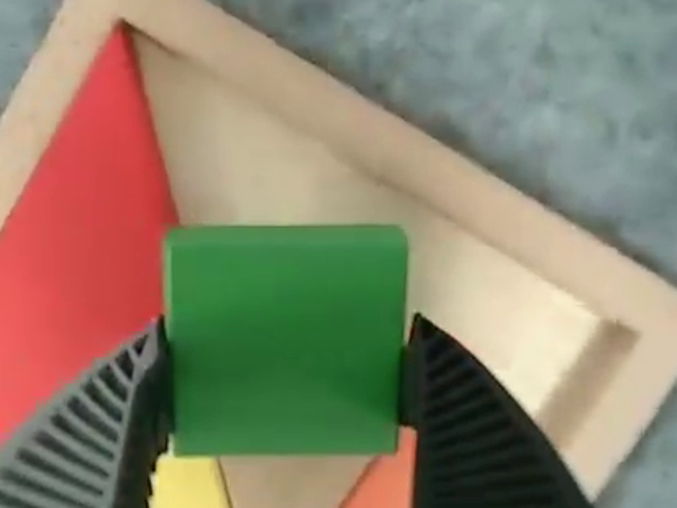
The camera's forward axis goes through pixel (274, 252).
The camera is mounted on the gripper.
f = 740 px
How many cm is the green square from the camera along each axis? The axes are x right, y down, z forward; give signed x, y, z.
(0.2, 1.0, 11.6)
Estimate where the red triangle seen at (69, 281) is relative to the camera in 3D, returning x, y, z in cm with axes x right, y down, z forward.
(-3.6, 0.5, 13.2)
